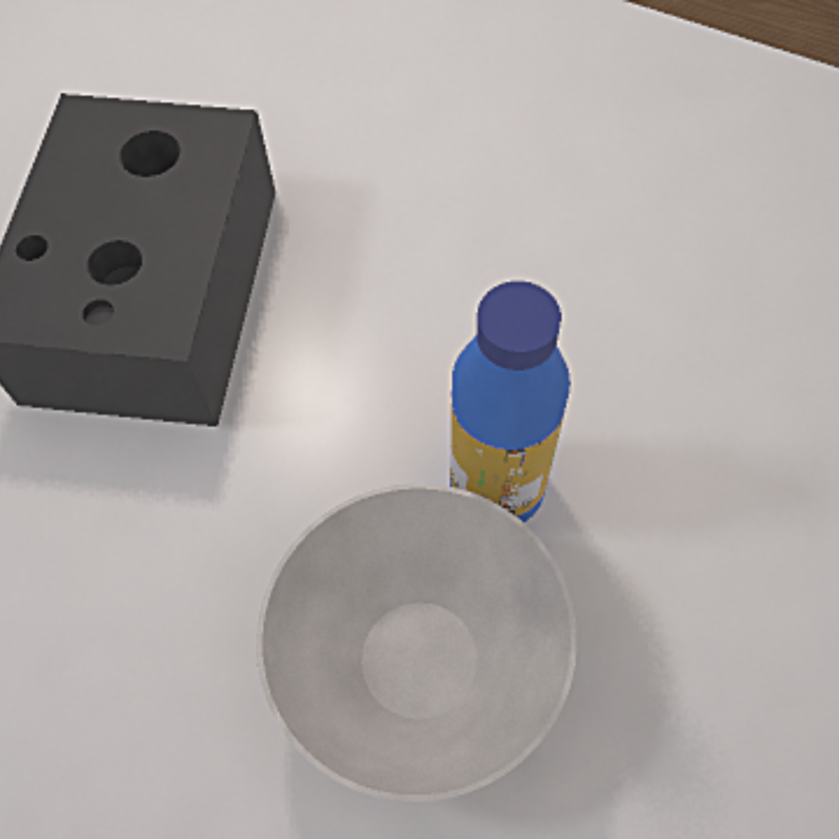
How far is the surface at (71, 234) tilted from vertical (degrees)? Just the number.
90
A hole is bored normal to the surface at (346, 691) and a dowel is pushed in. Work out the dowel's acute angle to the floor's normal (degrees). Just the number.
48
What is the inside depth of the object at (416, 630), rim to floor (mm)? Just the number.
49
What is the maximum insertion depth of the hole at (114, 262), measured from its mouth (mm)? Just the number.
21
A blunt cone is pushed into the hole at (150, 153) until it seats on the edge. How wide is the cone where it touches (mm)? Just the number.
31
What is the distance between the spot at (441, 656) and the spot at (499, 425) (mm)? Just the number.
126
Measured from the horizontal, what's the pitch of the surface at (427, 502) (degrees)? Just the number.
62
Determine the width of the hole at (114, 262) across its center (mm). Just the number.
26
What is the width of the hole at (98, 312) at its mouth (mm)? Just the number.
15
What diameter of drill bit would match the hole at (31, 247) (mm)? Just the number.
15
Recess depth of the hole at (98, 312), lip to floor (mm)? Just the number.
6
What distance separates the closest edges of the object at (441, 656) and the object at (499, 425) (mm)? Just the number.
6
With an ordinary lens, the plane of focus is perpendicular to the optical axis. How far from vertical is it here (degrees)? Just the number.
63
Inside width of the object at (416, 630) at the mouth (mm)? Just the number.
125
